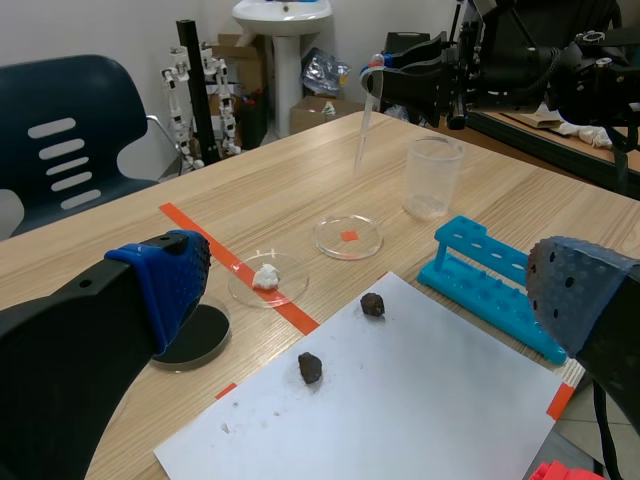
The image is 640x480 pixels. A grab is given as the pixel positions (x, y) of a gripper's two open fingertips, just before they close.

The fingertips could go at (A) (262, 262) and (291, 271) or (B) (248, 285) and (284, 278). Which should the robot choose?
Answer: B

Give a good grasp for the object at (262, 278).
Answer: [[244, 283], [287, 279]]

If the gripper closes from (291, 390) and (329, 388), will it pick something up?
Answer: No

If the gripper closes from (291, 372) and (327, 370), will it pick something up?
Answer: Yes

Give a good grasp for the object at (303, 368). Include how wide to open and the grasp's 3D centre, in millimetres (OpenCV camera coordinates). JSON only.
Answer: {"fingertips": [[287, 372], [331, 372]], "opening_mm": 40, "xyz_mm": [-13, 112, 352]}

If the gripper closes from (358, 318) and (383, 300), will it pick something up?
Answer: Yes

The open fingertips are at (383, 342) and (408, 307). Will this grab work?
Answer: No

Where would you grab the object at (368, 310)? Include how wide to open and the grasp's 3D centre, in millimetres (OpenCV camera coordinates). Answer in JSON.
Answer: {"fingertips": [[359, 327], [390, 297]], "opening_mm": 56, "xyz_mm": [54, 68, 412]}

